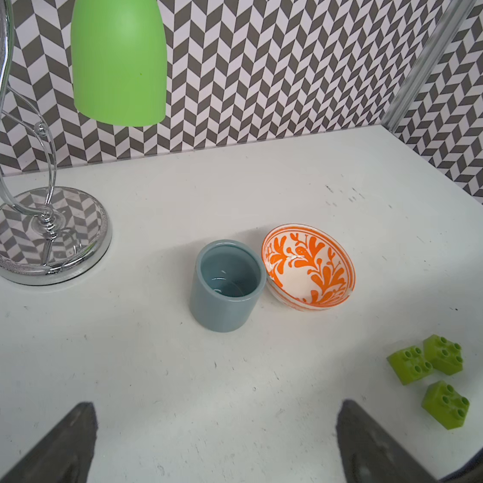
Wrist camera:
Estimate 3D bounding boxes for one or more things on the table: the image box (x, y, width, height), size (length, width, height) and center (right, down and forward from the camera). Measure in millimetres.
green toy block: [422, 380, 47, 50]; [36, 33, 25]; [214, 164, 343] mm
green toy block: [387, 346, 47, 40]; [35, 30, 23]; [190, 133, 363] mm
blue ceramic cup: [189, 240, 78, 92]; [77, 75, 73]; [-20, 52, 331] mm

